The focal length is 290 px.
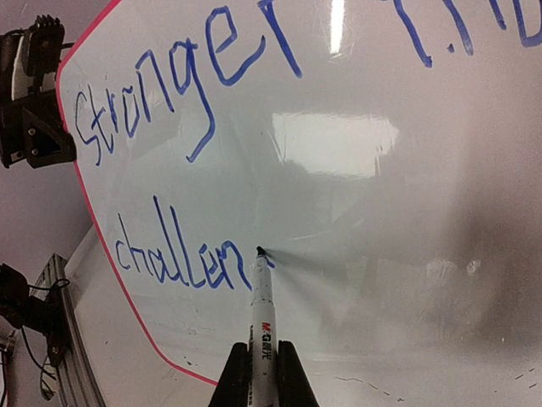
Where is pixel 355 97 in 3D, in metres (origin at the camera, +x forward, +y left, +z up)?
(0.096, -0.030, 0.037)

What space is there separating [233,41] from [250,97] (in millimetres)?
26

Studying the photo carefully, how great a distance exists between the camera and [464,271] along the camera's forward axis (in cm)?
9.6

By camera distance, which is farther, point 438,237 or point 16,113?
point 16,113

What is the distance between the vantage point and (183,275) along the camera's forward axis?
0.182 m

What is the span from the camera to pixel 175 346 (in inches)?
9.25

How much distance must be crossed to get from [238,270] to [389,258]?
80 mm

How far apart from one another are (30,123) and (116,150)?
4.87 inches

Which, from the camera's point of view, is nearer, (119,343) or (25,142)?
(25,142)

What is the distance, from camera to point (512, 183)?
0.252 ft

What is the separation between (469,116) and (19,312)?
60.4cm

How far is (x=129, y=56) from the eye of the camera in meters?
0.140

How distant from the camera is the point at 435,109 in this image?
83 millimetres

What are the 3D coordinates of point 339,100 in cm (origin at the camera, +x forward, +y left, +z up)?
(9.9, -2.5, 3.7)

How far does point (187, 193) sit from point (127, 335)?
30.6 cm

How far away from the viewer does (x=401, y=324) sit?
0.117 m

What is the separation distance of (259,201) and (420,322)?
92 millimetres

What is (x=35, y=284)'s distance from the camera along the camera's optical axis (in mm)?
542

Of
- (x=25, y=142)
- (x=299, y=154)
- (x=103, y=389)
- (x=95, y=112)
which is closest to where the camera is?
(x=299, y=154)

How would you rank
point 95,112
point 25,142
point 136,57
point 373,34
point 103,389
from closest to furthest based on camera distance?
point 373,34 → point 136,57 → point 95,112 → point 25,142 → point 103,389

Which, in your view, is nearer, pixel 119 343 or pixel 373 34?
pixel 373 34

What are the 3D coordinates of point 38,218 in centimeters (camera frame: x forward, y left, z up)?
(52.3, 52.7, -3.2)

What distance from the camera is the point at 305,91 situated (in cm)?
10.4
